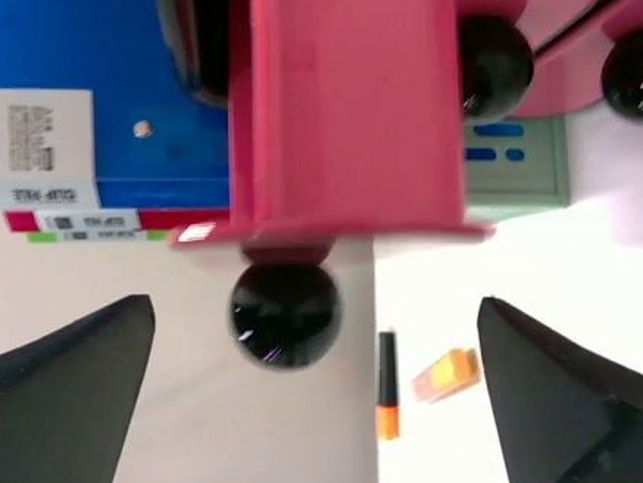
Let me know the depth of the spot at column 514, row 296. Use inches.
Answer: 13.2 inches
Is the spot at column 121, row 418 nearer to the point the photo was taken from than the spot at column 584, row 383? Reply YES or NO.
Answer: NO
Which is further into the scene, the spot at column 109, row 312 or the spot at column 630, row 93?
Answer: The spot at column 630, row 93
How far are the spot at column 584, row 413 and the spot at column 514, row 296 from each other? Use inches.
Answer: 10.2 inches
Camera-to-spot at column 584, row 413 range? Use inches.
Answer: 3.4 inches
How far away from the viewer does the spot at column 450, row 131 sit? Use inches.
Answer: 3.7 inches
